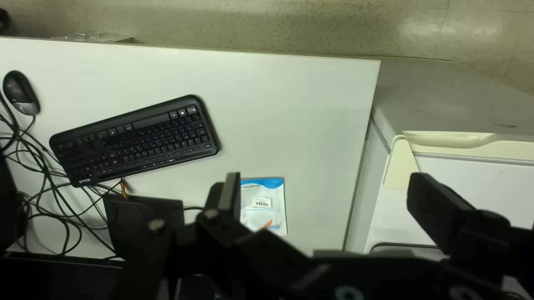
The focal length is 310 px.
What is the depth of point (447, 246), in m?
0.13
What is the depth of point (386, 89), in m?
0.88
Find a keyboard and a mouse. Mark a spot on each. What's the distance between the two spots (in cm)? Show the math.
Keyboard: pixel (138, 139), depth ~ 80.2 cm
Mouse: pixel (20, 92), depth ~ 77.5 cm
Gap across the image ~ 30.9 cm
Depth gap = 80.2 - 77.5 = 2.7 cm
Total distance = sqrt(gap across the image**2 + depth gap**2) = sqrt(30.9**2 + 2.7**2) = 31.0 cm
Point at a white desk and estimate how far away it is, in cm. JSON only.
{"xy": [300, 124], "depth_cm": 75.6}
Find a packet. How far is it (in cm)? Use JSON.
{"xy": [262, 204], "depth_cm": 87.2}
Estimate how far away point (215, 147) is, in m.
0.79
